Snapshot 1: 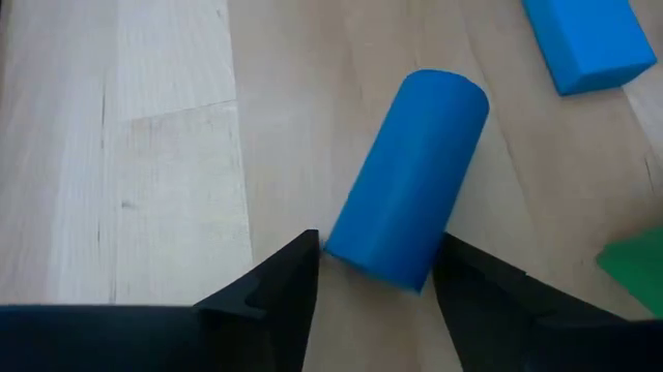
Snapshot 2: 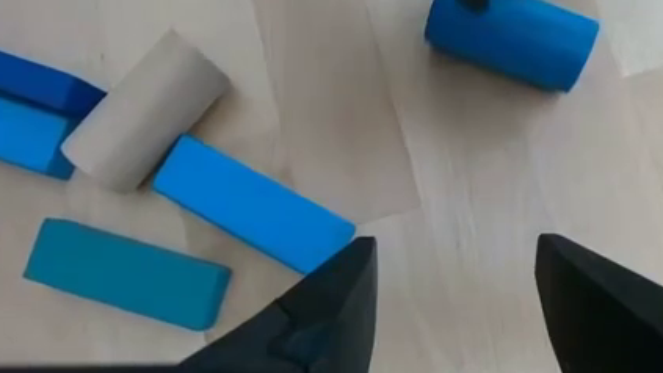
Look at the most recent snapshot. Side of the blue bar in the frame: left.
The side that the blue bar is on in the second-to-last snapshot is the right.
